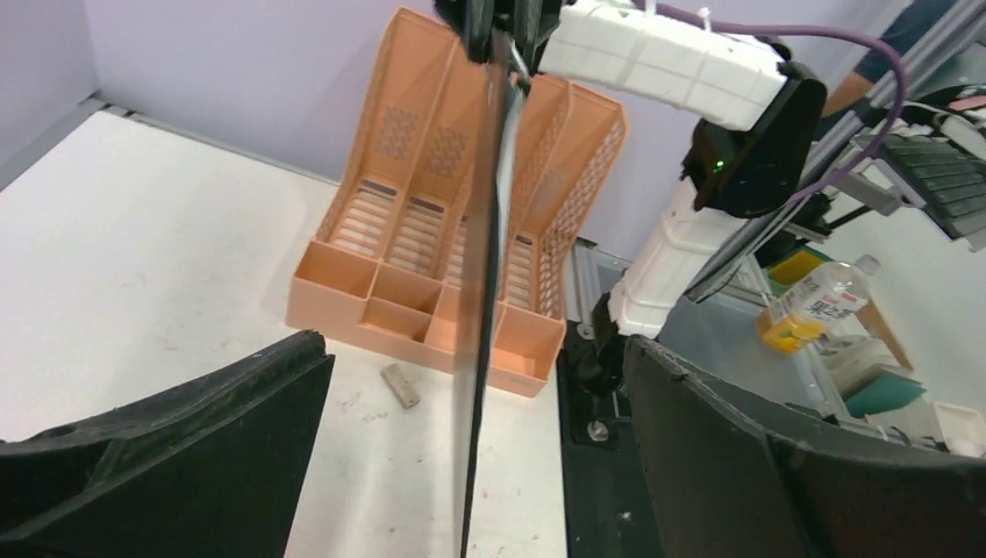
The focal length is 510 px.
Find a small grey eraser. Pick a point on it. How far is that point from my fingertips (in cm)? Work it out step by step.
Where the fingertips would meet: pixel (472, 342), depth ≈ 14.9 cm
Small grey eraser: pixel (399, 384), depth ≈ 59.3 cm
Forward = object depth - fingertip depth = 59.3 - 14.9 = 44.4 cm
Right of the fingertips ≈ -10.2 cm
Down from the fingertips ≈ 10.0 cm
Straight-line distance = sqrt(forward^2 + right^2 + down^2) = sqrt(44.4^2 + (-10.2)^2 + 10.0^2) = 46.6 cm
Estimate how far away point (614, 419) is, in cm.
68.3
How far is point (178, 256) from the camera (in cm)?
59.9
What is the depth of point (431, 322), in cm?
60.4
